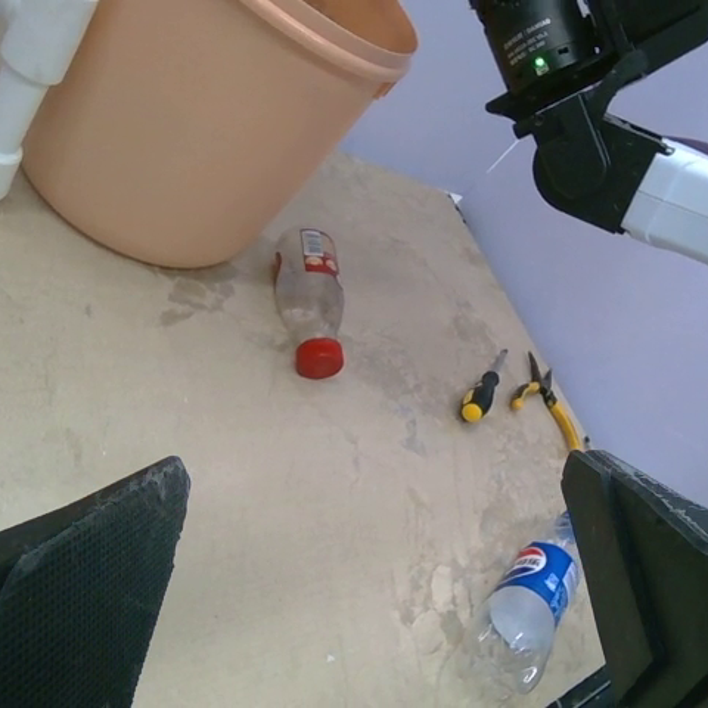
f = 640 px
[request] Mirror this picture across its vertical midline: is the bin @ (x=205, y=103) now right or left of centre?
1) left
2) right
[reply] 2) right
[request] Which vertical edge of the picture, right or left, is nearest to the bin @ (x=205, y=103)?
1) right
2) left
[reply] 2) left
